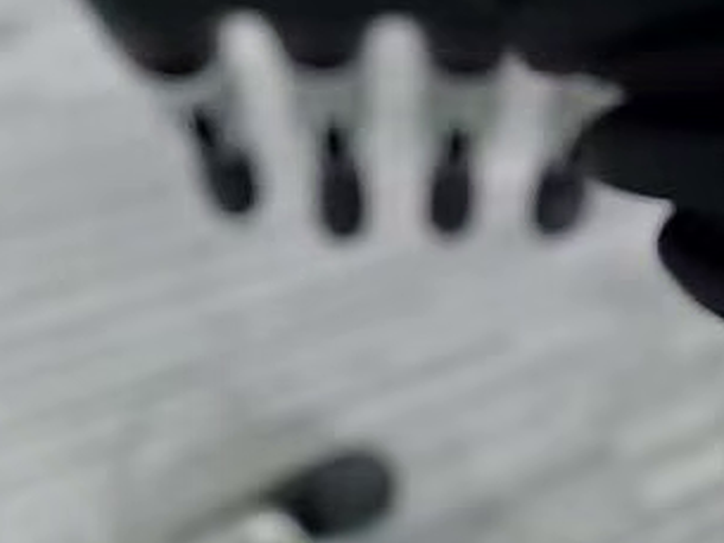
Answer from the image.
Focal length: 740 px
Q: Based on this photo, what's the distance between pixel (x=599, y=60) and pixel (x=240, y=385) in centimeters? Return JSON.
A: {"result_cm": 46.2}
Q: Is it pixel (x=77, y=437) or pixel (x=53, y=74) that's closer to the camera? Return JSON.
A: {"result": "pixel (x=77, y=437)"}
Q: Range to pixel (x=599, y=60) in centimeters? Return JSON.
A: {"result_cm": 7.9}
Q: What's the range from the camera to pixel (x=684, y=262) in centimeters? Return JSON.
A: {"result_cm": 9.7}
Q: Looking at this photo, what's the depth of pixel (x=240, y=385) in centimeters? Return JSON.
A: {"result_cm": 51.6}
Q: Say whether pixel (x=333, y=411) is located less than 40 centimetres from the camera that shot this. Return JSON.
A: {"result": false}
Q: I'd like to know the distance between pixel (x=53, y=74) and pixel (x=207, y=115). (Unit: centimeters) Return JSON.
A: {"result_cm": 49.0}
